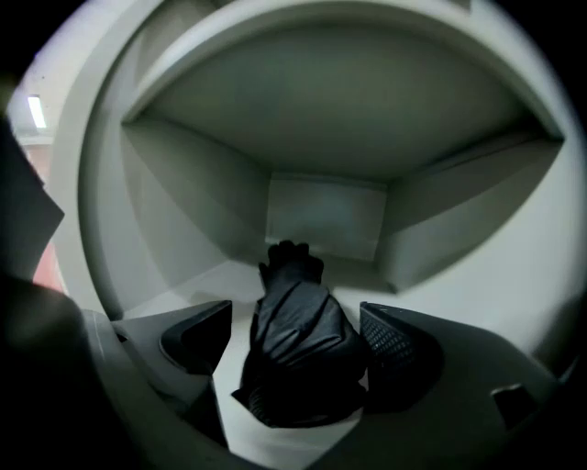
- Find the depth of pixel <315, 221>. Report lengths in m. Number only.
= 0.377
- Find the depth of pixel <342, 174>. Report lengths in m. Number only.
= 0.304
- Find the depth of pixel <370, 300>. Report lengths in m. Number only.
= 0.181
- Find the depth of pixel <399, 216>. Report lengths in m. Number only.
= 0.236
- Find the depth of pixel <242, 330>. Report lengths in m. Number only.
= 0.117
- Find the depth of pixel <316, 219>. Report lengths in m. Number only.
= 0.376
